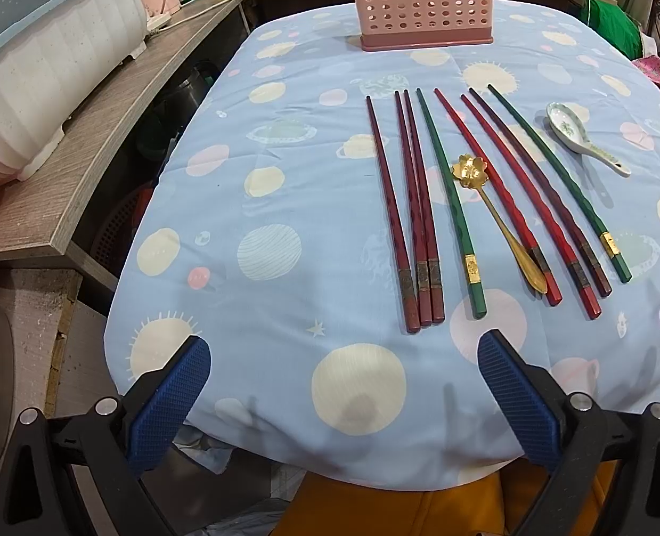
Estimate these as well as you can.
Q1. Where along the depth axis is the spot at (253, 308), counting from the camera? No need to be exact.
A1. 21 cm

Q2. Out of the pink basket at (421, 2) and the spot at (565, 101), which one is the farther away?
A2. the pink basket at (421, 2)

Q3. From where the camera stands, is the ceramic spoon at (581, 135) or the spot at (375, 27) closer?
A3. the ceramic spoon at (581, 135)

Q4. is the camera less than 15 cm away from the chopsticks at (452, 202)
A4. no

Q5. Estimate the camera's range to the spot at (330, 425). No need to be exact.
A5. 17 cm

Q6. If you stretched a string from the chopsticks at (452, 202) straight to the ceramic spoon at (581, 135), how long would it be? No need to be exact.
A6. 16 cm

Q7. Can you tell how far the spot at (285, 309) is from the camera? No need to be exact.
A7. 21 cm

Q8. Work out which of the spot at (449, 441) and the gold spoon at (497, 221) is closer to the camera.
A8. the spot at (449, 441)

